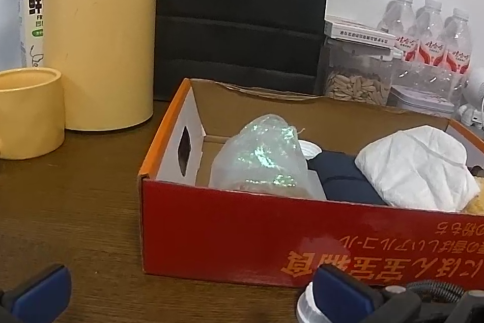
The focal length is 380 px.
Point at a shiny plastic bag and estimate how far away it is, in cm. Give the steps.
Location: (264, 158)
Edge pixels: (221, 148), (305, 158)
Size in pixels = sqrt((305 - 221)^2 + (158 - 148)^2) = 85 px
Actual size ≈ 4.9 cm
Distance = focal length * actual size / size in pixels = 380 * 4.9 / 85 = 21.9 cm
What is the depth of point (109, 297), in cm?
21.9
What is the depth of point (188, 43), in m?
0.53
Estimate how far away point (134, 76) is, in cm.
43.3
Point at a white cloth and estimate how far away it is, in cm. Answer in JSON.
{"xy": [417, 167], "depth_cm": 25.6}
